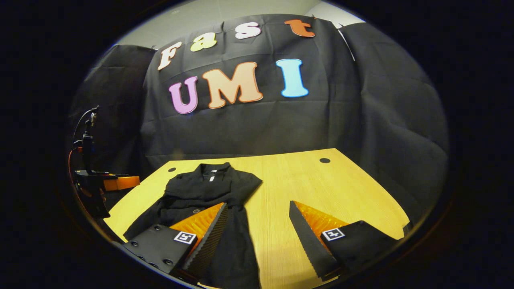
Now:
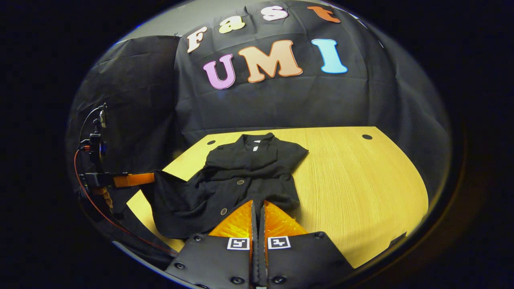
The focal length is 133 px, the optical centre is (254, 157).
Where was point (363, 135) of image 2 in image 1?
[320, 159]
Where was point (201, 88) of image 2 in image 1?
[165, 111]
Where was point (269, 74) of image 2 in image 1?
[230, 100]
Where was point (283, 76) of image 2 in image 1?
[243, 102]
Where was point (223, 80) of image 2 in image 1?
[186, 105]
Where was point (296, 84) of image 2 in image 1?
[255, 110]
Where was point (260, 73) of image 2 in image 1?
[220, 99]
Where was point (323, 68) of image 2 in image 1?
[283, 92]
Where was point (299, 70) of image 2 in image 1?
[259, 96]
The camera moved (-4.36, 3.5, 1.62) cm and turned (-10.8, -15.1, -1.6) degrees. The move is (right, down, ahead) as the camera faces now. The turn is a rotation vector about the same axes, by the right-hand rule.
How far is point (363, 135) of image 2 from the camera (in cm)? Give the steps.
Same point in image 1: (320, 159)
Lens distortion: too large to triangulate
Depth ≈ 48.2 cm
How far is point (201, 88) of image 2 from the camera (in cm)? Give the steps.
Same point in image 1: (165, 111)
Lens distortion: too large to triangulate
Depth ≈ 90.8 cm
